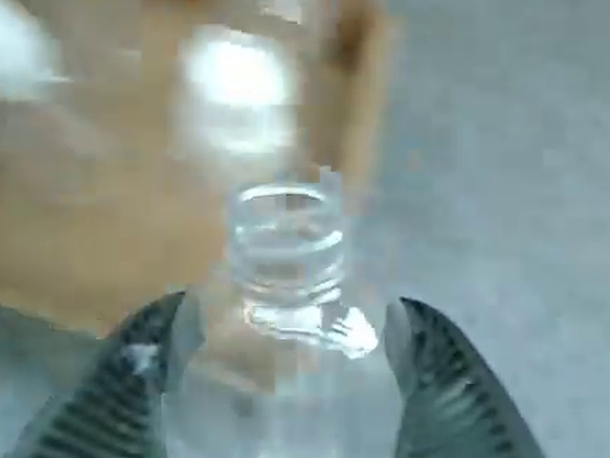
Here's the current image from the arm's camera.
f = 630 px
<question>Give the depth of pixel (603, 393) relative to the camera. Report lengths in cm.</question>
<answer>27.8 cm</answer>
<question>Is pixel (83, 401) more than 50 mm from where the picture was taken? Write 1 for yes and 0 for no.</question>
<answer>1</answer>
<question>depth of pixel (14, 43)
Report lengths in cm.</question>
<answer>16.2 cm</answer>
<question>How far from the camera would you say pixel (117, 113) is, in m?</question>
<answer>0.269 m</answer>
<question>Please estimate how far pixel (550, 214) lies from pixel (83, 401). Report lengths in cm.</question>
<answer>24.5 cm</answer>
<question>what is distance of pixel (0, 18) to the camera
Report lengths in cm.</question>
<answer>15.5 cm</answer>
